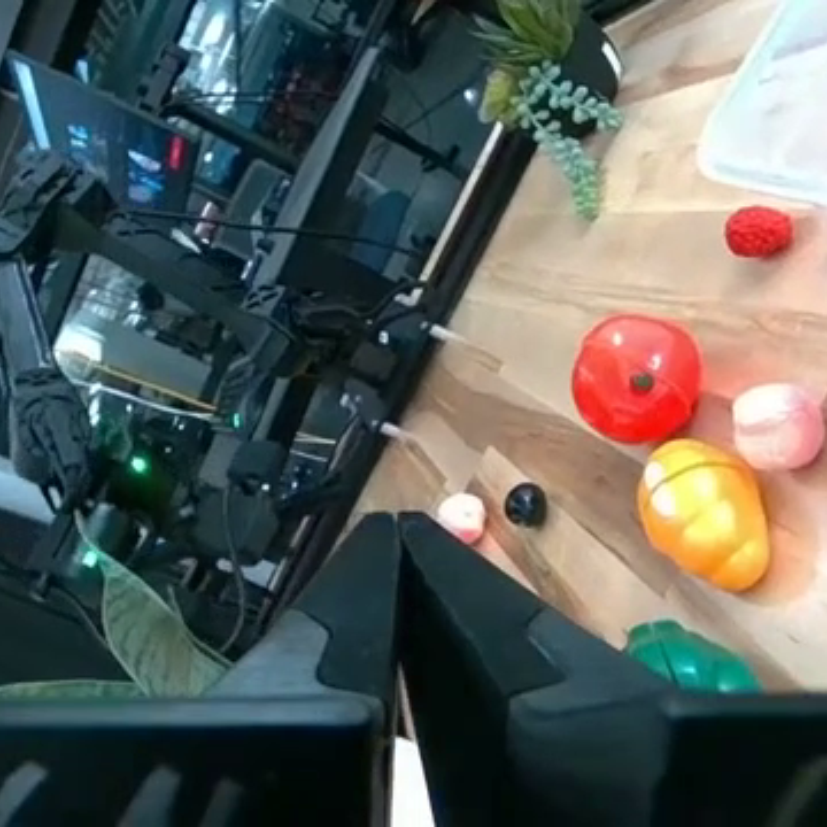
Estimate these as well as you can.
Is the red toy vegetable at 635,371 less than 10 cm in width? True or false? True
Hey, in this wrist-cam shot, is the dark cherry at 529,497 down or up from the red toy vegetable at 635,371? Down
